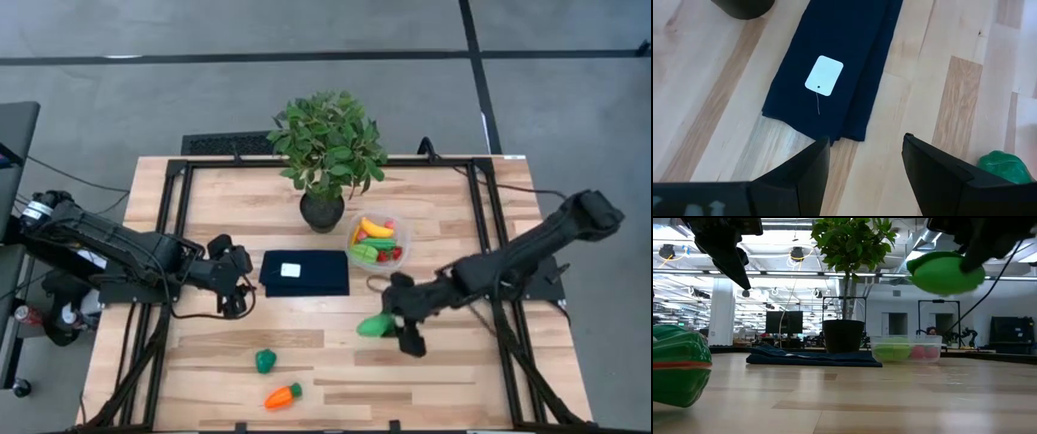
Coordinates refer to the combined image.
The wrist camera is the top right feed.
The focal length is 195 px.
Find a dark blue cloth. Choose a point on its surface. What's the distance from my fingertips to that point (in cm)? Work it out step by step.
Where the fingertips would meet: pixel (864, 144), depth ~ 11.0 cm
Dark blue cloth: pixel (854, 45), depth ~ 26.1 cm
Ahead = object depth - fingertip depth = 26.1 - 11.0 = 15.1 cm
Right of the fingertips ~ 0.0 cm
Down from the fingertips ~ -10.6 cm
Total distance = sqrt(ahead**2 + right**2 + down**2) = sqrt(15.1**2 + 0.0**2 + (-10.6)**2) = 18.4 cm
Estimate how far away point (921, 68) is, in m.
0.267
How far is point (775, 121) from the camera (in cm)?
24.6
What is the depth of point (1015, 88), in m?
0.264
